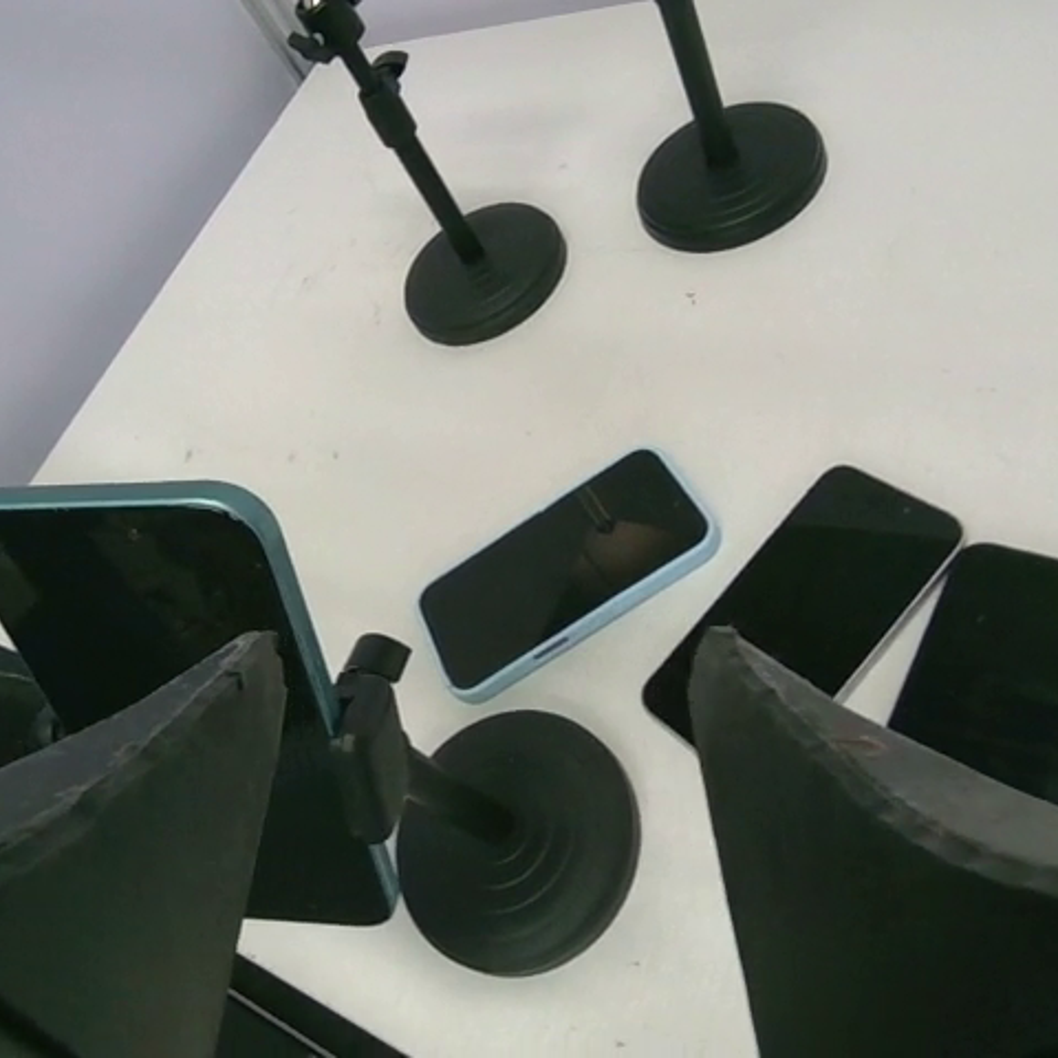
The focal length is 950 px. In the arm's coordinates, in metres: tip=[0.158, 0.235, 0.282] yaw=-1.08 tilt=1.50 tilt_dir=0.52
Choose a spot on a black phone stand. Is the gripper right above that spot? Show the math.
Black phone stand: pixel (521, 836)
Spot straight below the gripper: (826, 959)
Offset right in the picture ~ -0.116 m
Offset up in the picture ~ 0.059 m
Picture right, in the arm's axes = (cos(yaw), sin(yaw)) = (cos(-1.08), sin(-1.08)) = (0.471, -0.882)
Picture up, in the arm's axes = (-sin(yaw), cos(yaw)) = (0.882, 0.471)
Move = offset right * picture right + offset up * picture up = -0.116 * (0.471, -0.882) + 0.059 * (0.882, 0.471) = (-0.003, 0.130) m
Goal = tip + move = (0.158, 0.235) + (-0.003, 0.130) = (0.155, 0.365) m
Length of the move = sqrt((-0.003)**2 + 0.130**2) = 0.130 m
Lined up (within 0.02 m)? 0.130 >= 0.02, so no
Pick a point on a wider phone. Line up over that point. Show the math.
Wider phone: pixel (131, 574)
Spot straight below the gripper: (826, 959)
Offset right in the picture ~ -0.090 m
Offset up in the picture ~ 0.042 m
Picture right, in the arm's axes = (cos(yaw), sin(yaw)) = (cos(-1.08), sin(-1.08)) = (0.471, -0.882)
Picture up, in the arm's axes = (-sin(yaw), cos(yaw)) = (0.882, 0.471)
Move = offset right * picture right + offset up * picture up = -0.090 * (0.471, -0.882) + 0.042 * (0.882, 0.471) = (-0.005, 0.099) m
Goal = tip + move = (0.158, 0.235) + (-0.005, 0.099) = (0.153, 0.334) m
Length of the move = sqrt((-0.005)**2 + 0.099**2) = 0.099 m
Lined up before moving (within 0.02 m)? 0.099 >= 0.02, so no
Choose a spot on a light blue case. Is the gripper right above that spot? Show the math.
Light blue case: pixel (554, 649)
Spot straight below the gripper: (826, 959)
Offset right in the picture ~ -0.099 m
Offset up in the picture ~ 0.148 m
Picture right, in the arm's axes = (cos(yaw), sin(yaw)) = (cos(-1.08), sin(-1.08)) = (0.471, -0.882)
Picture up, in the arm's axes = (-sin(yaw), cos(yaw)) = (0.882, 0.471)
Move = offset right * picture right + offset up * picture up = -0.099 * (0.471, -0.882) + 0.148 * (0.882, 0.471) = (0.084, 0.157) m
Goal = tip + move = (0.158, 0.235) + (0.084, 0.157) = (0.242, 0.392) m
Length of the move = sqrt(0.084**2 + 0.157**2) = 0.178 m
Lined up (within 0.02 m)? 0.178 >= 0.02, so no
